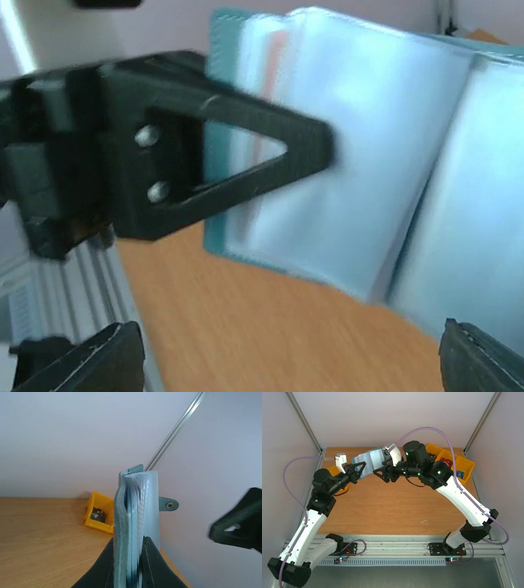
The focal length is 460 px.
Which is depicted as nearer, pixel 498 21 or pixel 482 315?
pixel 482 315

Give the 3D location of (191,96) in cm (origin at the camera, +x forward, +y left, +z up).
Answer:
(15.5, 2.4, 3.4)

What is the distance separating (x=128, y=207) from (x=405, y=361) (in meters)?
0.405

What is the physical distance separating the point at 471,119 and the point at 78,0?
0.136 m

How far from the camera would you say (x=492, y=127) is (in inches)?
5.31

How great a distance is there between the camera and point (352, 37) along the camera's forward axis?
13.9cm

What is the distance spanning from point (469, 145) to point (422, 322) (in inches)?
2.52

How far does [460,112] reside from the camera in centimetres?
14.1

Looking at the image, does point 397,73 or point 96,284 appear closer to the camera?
point 397,73

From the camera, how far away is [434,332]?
0.507 ft

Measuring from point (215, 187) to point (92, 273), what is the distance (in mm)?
573

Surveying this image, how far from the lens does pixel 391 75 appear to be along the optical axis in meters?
0.139

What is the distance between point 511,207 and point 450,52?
1.97 inches

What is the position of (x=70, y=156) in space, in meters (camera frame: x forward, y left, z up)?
(0.160, 0.065, 0.013)

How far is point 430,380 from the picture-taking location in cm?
46.1

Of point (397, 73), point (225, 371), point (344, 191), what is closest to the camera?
point (397, 73)

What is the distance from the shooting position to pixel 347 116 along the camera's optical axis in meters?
0.149

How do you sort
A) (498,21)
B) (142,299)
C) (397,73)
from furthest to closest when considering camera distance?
(498,21) → (142,299) → (397,73)

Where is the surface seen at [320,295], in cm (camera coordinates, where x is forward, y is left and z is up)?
(55.5, -7.1, -12.0)

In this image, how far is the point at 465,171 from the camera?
142 mm

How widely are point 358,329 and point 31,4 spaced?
45.6 cm

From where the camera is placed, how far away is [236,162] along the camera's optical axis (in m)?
0.175
